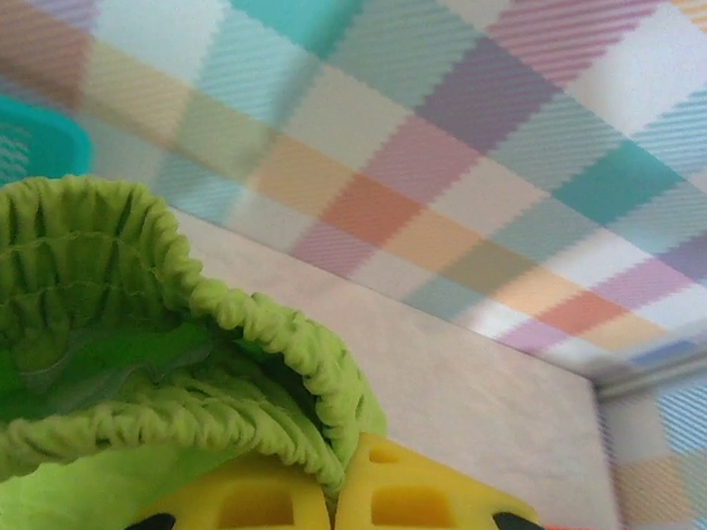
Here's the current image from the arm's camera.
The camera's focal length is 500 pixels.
Please tell me the depth of the point at (x=572, y=191) as seen from the camera. A rough figure will do. Don't use digits. -> Fifty-one centimetres.
depth from camera for the point at (x=677, y=271)
A rough figure will do. Don't use digits. -> Sixty centimetres.
Say whether the point at (x=482, y=137) sits closer to the lens than the point at (x=429, y=384) does. Answer yes or no. -> Yes.
Along the viewing direction, how far away is the point at (x=655, y=106)? A rough figure will do. Don't use digits. -> Forty-two centimetres.
